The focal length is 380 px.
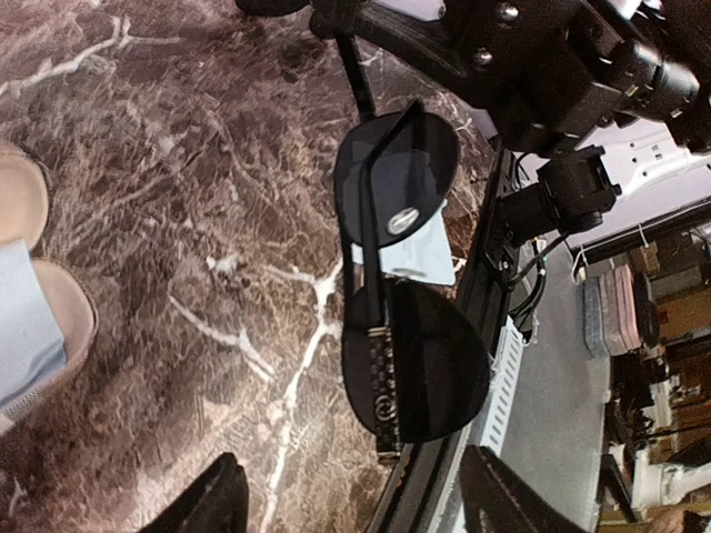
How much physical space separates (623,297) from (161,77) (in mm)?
732

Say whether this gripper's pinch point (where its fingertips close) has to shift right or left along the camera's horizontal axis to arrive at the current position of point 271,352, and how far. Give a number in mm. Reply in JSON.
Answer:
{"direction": "left", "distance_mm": 44}

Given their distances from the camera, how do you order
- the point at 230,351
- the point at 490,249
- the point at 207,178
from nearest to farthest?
the point at 230,351
the point at 207,178
the point at 490,249

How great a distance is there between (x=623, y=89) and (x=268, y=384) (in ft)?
0.689

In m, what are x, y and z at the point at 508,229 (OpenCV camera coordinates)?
(0.196, -0.047, 0.433)

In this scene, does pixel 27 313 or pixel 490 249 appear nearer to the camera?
pixel 27 313

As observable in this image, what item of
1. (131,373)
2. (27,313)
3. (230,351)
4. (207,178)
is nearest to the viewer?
(27,313)

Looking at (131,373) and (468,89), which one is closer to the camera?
(468,89)

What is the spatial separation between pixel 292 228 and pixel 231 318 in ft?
0.243

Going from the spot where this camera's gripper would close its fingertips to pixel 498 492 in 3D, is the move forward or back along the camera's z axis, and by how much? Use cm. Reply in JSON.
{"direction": "back", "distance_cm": 2.6}

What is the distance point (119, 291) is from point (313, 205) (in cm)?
14.2

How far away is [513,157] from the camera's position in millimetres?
598

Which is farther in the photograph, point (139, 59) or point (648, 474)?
point (648, 474)

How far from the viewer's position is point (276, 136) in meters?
0.256

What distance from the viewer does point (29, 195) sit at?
0.107 m

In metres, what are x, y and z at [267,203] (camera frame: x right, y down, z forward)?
(-0.050, -0.040, 0.234)

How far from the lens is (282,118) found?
0.871 feet

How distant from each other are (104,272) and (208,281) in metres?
0.056

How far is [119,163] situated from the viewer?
176 mm

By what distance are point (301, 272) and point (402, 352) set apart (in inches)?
4.81

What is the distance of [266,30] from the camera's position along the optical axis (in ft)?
0.936

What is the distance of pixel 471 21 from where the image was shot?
0.114m

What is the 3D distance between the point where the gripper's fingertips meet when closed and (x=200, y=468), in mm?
107

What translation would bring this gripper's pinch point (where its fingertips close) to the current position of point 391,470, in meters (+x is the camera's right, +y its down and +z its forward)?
(0.028, 0.082, 0.139)

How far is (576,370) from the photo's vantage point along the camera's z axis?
509 millimetres

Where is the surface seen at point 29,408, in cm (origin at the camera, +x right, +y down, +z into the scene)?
(-13.6, 6.0, 11.6)

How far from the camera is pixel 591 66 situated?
0.316 ft
